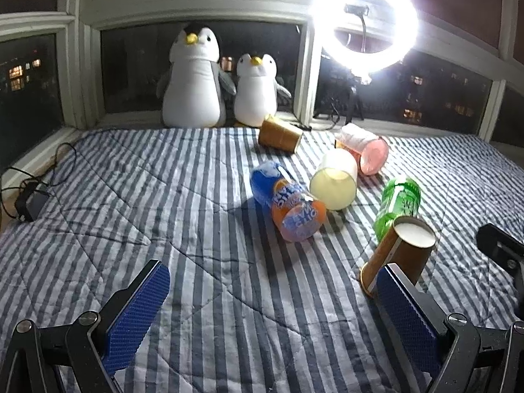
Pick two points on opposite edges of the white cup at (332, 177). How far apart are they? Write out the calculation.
Physical size: about 7.0 cm
Edge pixels: (316, 169), (356, 189)
Apparent size = sqrt((356 - 316)^2 + (189 - 169)^2) = 45 px
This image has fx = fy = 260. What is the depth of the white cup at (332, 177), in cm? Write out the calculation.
Distance from the camera = focal length * physical size / apparent size = 260 * 7.0 / 45 = 40.4 cm
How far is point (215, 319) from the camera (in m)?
0.238
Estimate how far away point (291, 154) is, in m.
0.586
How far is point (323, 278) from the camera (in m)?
0.296
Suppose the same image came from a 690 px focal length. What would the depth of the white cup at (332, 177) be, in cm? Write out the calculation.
Distance from the camera = focal length * physical size / apparent size = 690 * 7.0 / 45 = 107.3 cm
